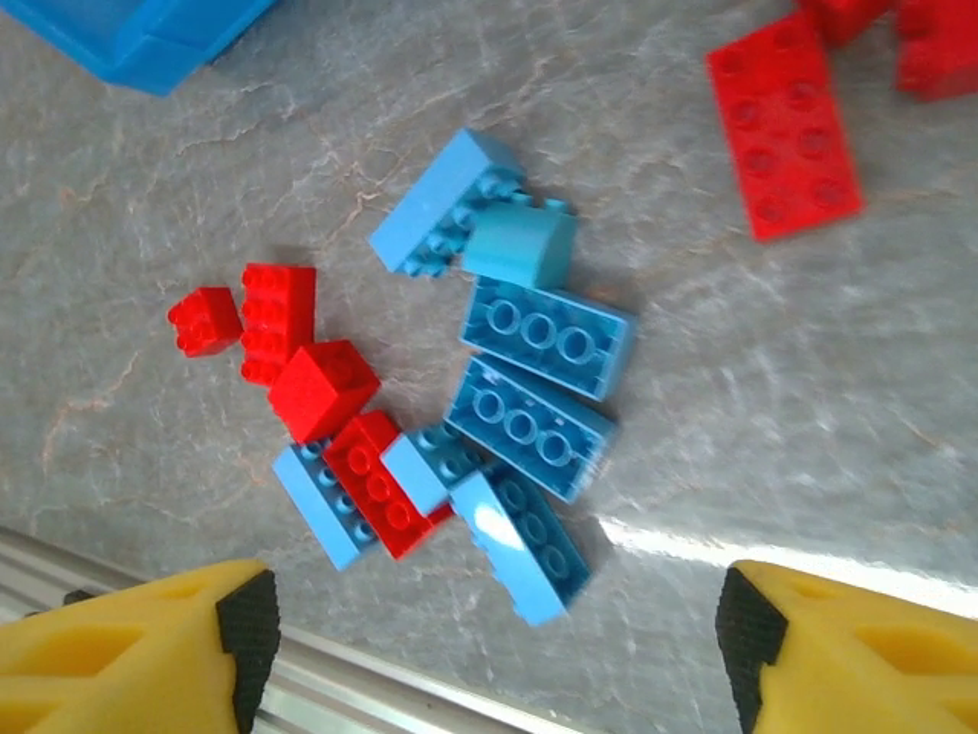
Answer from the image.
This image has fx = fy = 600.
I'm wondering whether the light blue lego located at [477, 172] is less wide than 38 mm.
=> Yes
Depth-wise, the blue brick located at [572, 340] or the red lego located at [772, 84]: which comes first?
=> The red lego
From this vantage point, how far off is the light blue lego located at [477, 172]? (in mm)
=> 225 mm
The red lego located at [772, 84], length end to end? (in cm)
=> 6.3 cm
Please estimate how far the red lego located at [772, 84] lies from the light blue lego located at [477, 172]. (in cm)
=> 10.3 cm
